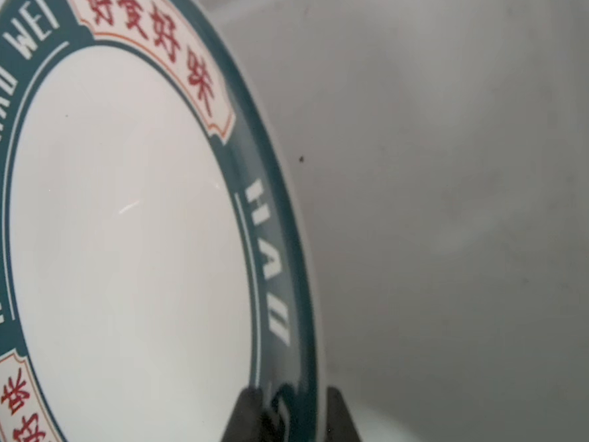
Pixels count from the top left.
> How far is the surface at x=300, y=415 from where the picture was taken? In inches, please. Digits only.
3.3
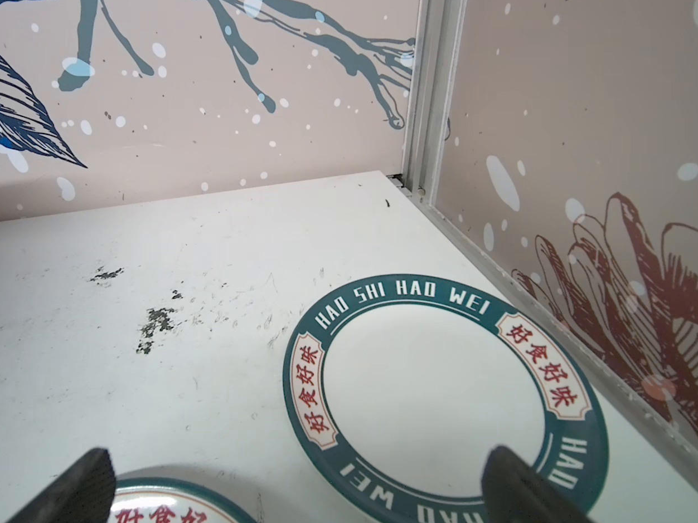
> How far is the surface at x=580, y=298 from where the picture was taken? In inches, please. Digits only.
13.8
